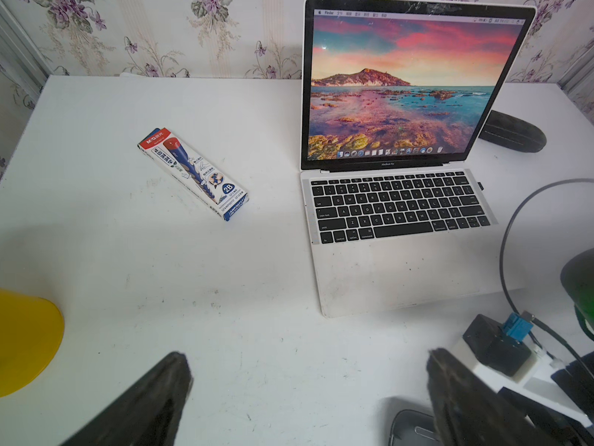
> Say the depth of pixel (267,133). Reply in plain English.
Roughly 44.5 centimeters from the viewpoint.
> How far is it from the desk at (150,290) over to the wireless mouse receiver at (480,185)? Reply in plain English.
My estimate is 52.4 centimeters.
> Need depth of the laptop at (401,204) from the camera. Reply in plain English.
38.7 centimeters or so.
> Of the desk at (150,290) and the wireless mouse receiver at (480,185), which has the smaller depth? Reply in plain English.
The desk sits closer.
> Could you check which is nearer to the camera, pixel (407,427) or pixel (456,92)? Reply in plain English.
Pixel (407,427), I think.
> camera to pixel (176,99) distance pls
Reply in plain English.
Depth: 46.8 centimeters.
